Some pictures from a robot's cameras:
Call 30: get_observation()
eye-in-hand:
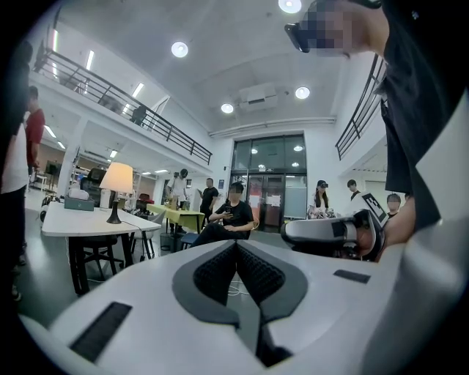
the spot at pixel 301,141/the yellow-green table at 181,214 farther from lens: the spot at pixel 301,141
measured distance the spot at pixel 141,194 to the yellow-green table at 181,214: 2.44 m
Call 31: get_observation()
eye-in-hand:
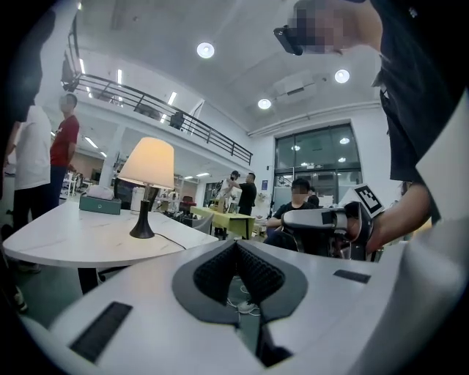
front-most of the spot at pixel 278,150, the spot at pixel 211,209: the spot at pixel 211,209
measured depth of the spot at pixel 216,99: 3.96 m
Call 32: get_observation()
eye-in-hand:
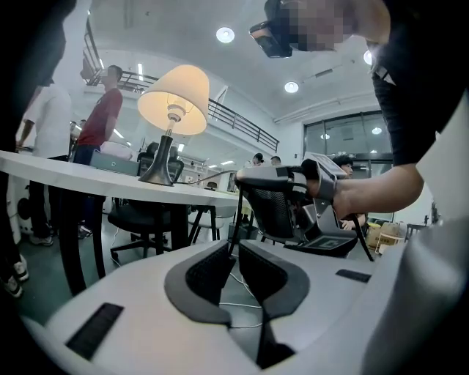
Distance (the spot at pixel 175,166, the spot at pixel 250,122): 4.07 m
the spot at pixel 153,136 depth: 3.06 m
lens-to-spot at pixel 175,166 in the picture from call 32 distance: 1.14 m
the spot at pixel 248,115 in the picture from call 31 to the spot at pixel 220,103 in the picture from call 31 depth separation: 0.87 m
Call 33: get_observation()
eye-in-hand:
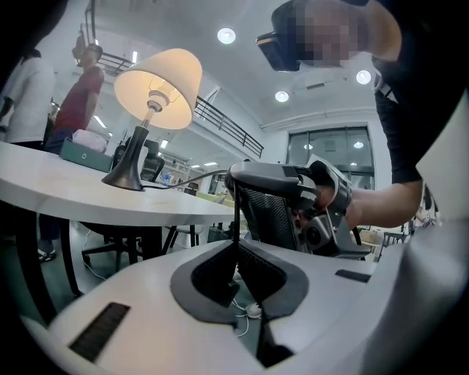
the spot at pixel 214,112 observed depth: 3.63 m
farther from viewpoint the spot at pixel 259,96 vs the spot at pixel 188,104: the spot at pixel 259,96
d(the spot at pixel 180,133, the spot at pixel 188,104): 3.77 m
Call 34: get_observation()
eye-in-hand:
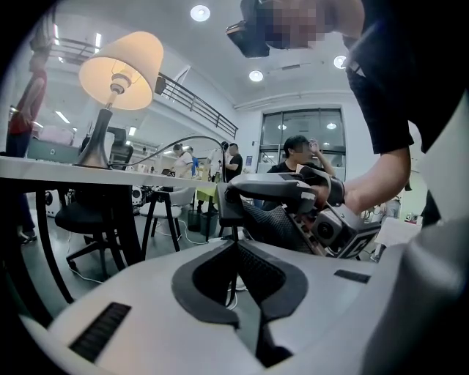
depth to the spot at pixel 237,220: 0.11 m
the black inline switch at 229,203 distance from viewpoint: 0.12 m
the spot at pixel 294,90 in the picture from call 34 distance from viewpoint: 3.39 m
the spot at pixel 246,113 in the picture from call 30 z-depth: 4.76 m
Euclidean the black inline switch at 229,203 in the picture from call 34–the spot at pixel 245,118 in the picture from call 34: 5.95 m
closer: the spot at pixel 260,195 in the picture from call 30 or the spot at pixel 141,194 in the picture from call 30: the spot at pixel 141,194 in the picture from call 30
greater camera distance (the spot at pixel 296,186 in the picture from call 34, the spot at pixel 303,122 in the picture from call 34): the spot at pixel 303,122 in the picture from call 34
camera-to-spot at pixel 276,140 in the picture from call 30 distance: 5.01 m
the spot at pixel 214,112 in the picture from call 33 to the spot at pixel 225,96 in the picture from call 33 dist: 1.01 m
